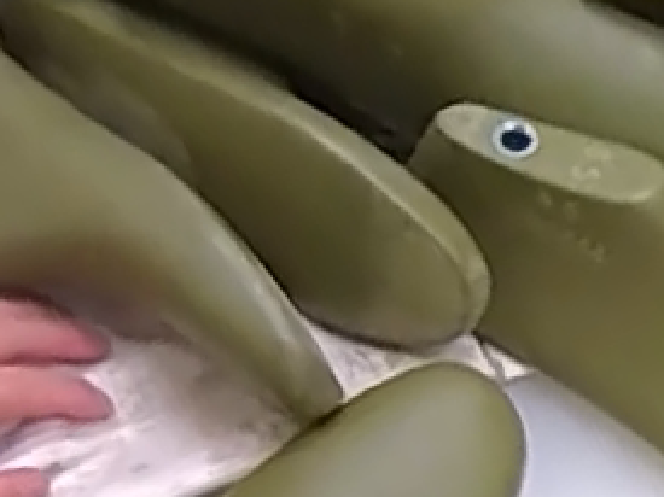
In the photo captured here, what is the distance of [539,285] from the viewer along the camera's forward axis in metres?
0.553

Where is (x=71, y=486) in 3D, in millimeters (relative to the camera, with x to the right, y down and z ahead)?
(-97, 88, 551)

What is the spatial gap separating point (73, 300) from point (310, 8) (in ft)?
0.493

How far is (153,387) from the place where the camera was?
0.578 m

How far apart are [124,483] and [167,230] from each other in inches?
3.83

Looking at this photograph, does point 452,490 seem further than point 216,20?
No

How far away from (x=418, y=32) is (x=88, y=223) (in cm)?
14.2

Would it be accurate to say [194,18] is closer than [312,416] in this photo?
No

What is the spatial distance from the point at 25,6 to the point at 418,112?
0.597 ft

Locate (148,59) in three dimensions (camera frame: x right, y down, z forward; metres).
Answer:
(-0.072, -0.075, 0.579)

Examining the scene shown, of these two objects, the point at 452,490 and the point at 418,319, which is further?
the point at 418,319

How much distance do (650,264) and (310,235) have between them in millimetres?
129

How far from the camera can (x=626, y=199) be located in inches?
20.46

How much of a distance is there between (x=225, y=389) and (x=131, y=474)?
0.048 m

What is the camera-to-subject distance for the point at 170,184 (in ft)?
1.745

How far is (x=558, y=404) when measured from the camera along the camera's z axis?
22.48 inches

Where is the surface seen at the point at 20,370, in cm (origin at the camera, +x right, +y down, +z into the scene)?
(-11.7, 4.6, 55.4)

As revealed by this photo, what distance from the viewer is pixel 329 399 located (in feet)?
1.719

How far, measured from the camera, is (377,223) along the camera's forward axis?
543 millimetres

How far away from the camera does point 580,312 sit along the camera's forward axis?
0.549 m

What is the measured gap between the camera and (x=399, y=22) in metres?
0.548
